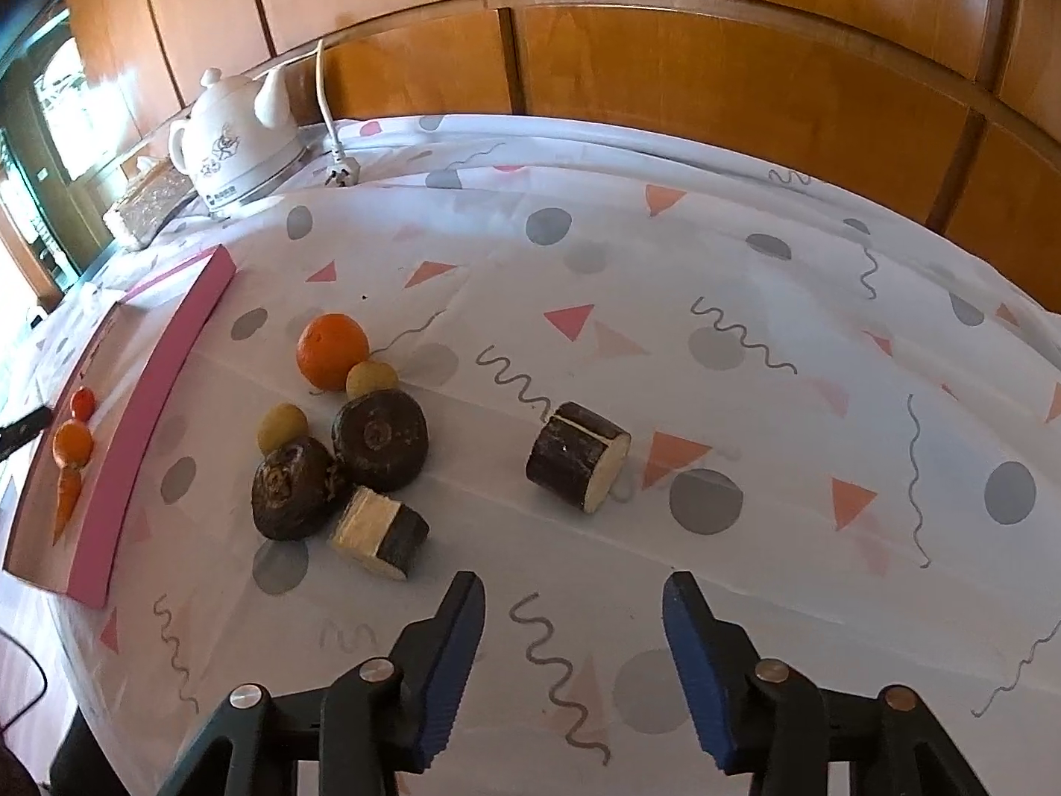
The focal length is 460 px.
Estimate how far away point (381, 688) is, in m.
0.070
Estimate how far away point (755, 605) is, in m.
0.159
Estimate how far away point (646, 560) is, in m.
0.171
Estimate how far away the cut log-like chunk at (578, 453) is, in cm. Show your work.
True size ~ 3.3 cm
Edge pixels: (556, 494), (599, 415)
Apparent size = sqrt((599 - 556)**2 + (494 - 415)**2) = 90 px
Depth = focal length * true size / apparent size = 460 * 3.3 / 90 = 16.9 cm
